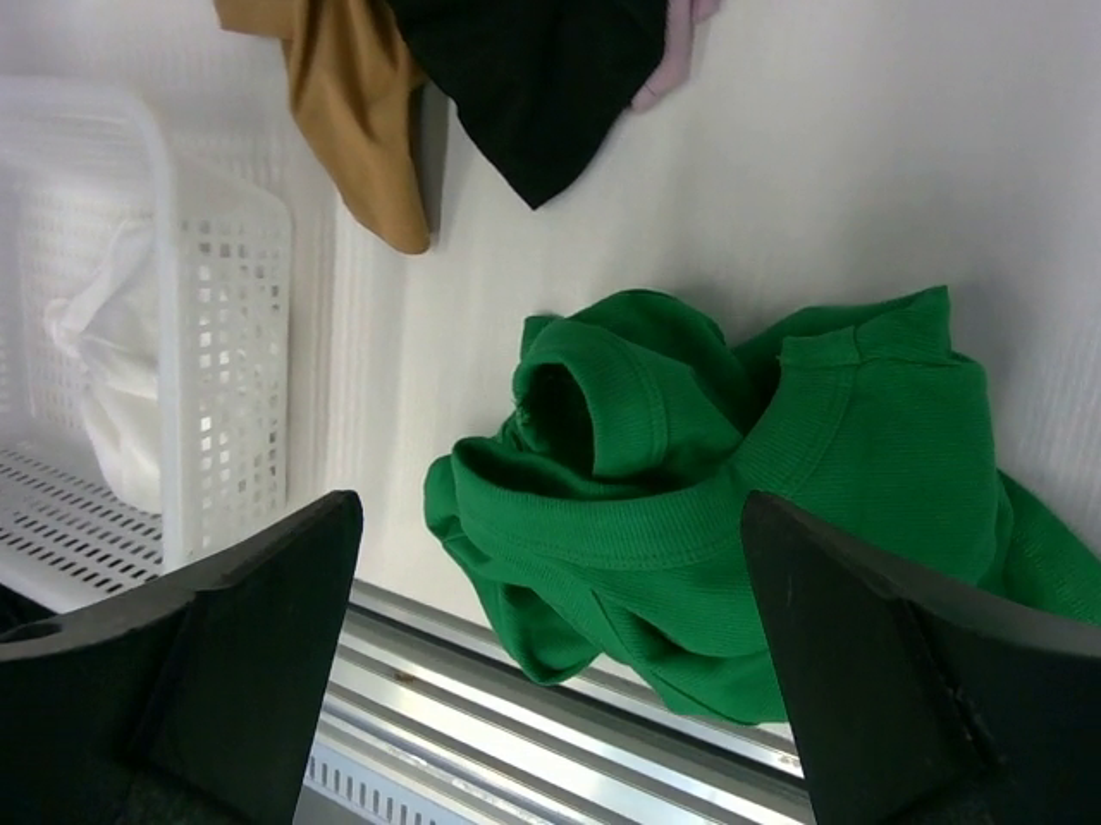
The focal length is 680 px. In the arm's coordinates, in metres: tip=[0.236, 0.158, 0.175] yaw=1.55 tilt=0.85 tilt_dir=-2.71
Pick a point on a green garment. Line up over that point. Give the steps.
Green garment: at (590, 523)
Going straight down, the gripper lands at: (660, 451)
Error right in the image ≈ -0.020 m
Error up in the image ≈ -0.024 m
Image right, in the arm's axes = (cos(yaw), sin(yaw)) = (cos(1.55), sin(1.55)) = (0.021, 1.000)
Image up, in the arm's axes = (-sin(yaw), cos(yaw)) = (-1.000, 0.021)
Move = error right × image right + error up × image up = -0.020 × (0.021, 1.000) + (-0.024) × (-1.000, 0.021) = (0.024, -0.021) m
Target = tip + move = (0.236, 0.158) + (0.024, -0.021) = (0.260, 0.137) m
Length of the move = √(0.024² + (-0.021)²) = 0.032 m
Already lined up (within 0.02 m)? 0.032 ≥ 0.02, so no
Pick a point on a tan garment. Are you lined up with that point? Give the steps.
Tan garment: at (353, 76)
Going straight down, the gripper lands at: (660, 451)
Error right in the image ≈ -0.158 m
Error up in the image ≈ 0.155 m
Image right, in the arm's axes = (cos(yaw), sin(yaw)) = (cos(1.55), sin(1.55)) = (0.021, 1.000)
Image up, in the arm's axes = (-sin(yaw), cos(yaw)) = (-1.000, 0.021)
Move = error right × image right + error up × image up = -0.158 × (0.021, 1.000) + 0.155 × (-1.000, 0.021) = (-0.158, -0.155) m
Target = tip + move = (0.236, 0.158) + (-0.158, -0.155) = (0.078, 0.003) m
Length of the move = √((-0.158)² + (-0.155)²) = 0.221 m
Lined up (within 0.02 m)? 0.221 ≥ 0.02, so no
